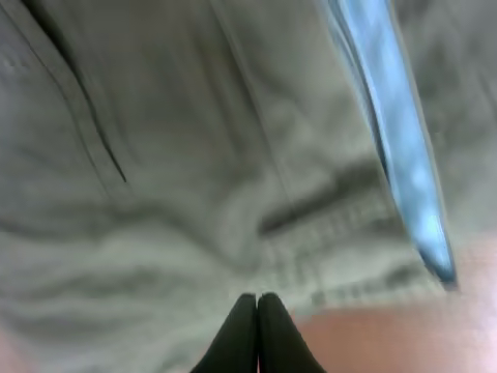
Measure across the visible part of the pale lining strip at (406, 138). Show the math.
True size ≈ 2.2 cm
Edges: (376, 147), (428, 132)
Size in pixels = sqrt((428 - 376)^2 + (147 - 132)^2) = 54 px
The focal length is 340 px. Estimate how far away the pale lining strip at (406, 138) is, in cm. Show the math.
Depth = focal length * true size / size in pixels = 340 * 2.2 / 54 = 13.9 cm
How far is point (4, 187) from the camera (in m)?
0.23
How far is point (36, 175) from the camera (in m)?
0.22
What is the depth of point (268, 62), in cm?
15.3
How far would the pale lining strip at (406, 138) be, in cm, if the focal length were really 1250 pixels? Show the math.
Depth = focal length * true size / size in pixels = 1250 * 2.2 / 54 = 50.9 cm
